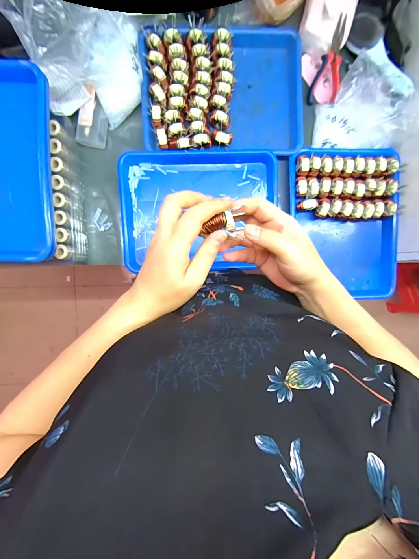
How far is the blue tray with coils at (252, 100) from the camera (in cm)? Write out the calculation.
Edges: (140, 92), (302, 91)
Real size ≈ 33.9 cm
Apparent size = √((302 − 140)² + (92 − 91)²) = 162 px
Focal length ≈ 250 px
Depth = focal length × real size / apparent size = 250 × 33.9 / 162 = 52.3 cm
